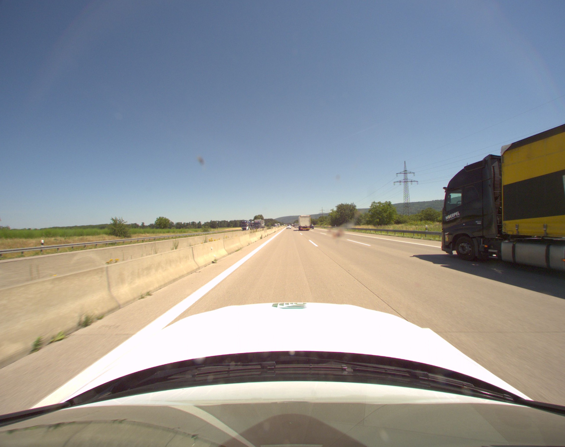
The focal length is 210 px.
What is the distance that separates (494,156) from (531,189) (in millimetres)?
1720

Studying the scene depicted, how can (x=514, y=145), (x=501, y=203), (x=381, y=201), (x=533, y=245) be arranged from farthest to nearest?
(x=381, y=201), (x=501, y=203), (x=514, y=145), (x=533, y=245)

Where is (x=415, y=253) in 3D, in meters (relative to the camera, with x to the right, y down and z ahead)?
(6.51, 1.54, 10.70)

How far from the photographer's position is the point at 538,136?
19.5 ft

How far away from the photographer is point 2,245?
877 inches

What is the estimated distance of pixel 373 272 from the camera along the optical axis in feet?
21.3

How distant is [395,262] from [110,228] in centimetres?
4547

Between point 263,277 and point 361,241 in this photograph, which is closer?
point 263,277

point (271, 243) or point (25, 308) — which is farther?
point (271, 243)

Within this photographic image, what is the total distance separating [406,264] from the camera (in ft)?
25.5

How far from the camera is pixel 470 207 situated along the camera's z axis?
26.8 ft

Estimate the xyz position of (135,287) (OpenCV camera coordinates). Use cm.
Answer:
(-324, 138, 452)

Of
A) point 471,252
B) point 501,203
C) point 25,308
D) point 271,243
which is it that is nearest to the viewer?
point 25,308

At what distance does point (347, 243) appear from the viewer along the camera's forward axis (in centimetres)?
1696

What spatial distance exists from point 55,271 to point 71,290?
9.04ft

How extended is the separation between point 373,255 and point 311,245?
18.8 ft

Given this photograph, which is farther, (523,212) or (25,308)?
(523,212)

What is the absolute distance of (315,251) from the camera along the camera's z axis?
39.6 ft

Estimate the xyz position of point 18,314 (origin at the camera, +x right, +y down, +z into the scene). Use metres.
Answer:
(-3.40, 1.16, 2.68)

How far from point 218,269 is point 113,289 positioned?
141 inches

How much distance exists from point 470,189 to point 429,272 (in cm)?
466

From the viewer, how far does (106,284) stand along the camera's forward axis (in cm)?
393

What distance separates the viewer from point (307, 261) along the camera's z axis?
28.8 ft
